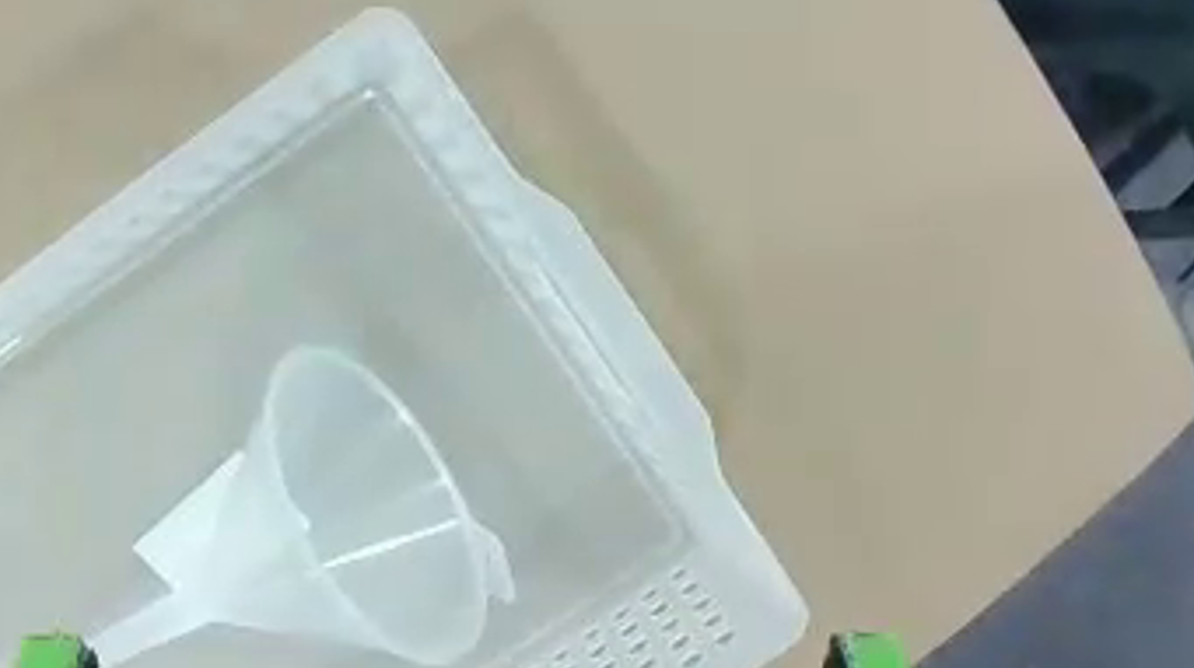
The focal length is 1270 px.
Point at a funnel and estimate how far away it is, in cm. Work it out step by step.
Pixel: (337, 536)
Edges: (196, 487), (428, 667)
Size in pixels = sqrt((428 - 196)**2 + (667 - 487)**2) = 294 px
Physical size ~ 10.0 cm
Distance = focal length * physical size / size in pixels = 1270 * 10.0 / 294 = 43.2 cm
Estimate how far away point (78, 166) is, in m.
0.39
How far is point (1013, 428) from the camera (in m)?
0.43
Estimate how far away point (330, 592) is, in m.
0.42
